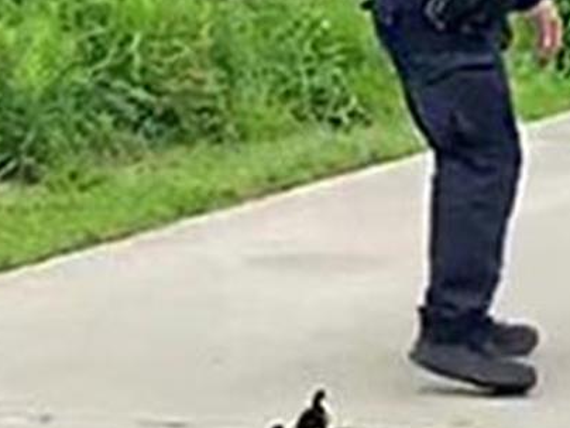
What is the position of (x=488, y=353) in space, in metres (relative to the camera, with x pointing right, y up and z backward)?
(0.47, -0.32, -7.92)

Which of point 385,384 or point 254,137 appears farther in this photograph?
point 254,137

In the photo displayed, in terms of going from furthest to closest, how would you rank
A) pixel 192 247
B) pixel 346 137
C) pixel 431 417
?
pixel 346 137 > pixel 192 247 > pixel 431 417

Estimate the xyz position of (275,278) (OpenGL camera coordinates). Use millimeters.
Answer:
(-25, -180, -9460)

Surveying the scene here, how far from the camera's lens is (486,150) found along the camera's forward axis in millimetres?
7872

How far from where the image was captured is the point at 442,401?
780 cm

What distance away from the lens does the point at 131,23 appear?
41.2 feet

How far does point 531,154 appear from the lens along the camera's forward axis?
11.8 metres

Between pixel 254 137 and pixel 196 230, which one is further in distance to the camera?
pixel 254 137

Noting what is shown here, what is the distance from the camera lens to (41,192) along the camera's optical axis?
11.1 meters

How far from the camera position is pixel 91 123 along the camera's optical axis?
11910 mm

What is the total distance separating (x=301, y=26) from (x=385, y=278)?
4.09 meters

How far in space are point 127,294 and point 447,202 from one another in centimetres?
158

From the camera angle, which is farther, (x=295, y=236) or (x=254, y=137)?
(x=254, y=137)

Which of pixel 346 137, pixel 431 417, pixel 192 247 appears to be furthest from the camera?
pixel 346 137

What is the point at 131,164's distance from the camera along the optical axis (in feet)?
38.5

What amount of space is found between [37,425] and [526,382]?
3.71 ft

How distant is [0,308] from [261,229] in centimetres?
145

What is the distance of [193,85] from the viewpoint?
12.5 metres

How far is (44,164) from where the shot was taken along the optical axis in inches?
451

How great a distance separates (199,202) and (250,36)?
7.64 feet

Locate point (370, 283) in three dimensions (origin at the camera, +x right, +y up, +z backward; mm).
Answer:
(233, -189, -9333)

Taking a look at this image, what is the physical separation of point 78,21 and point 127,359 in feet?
14.2
